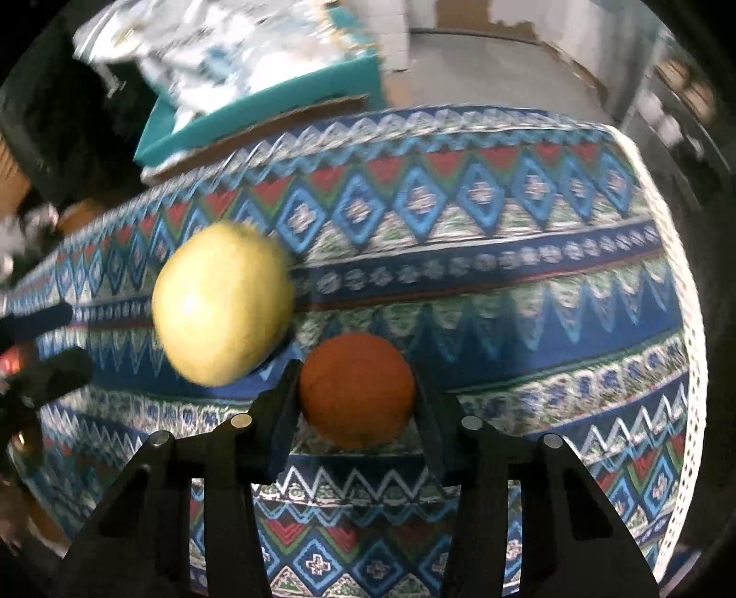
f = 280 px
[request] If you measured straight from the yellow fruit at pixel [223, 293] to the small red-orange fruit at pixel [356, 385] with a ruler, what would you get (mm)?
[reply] 62 mm
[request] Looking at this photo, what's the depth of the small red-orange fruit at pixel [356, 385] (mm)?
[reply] 91 mm
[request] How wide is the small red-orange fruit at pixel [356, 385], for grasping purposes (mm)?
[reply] 41 mm
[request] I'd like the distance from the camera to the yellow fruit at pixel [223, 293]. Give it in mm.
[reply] 103 mm
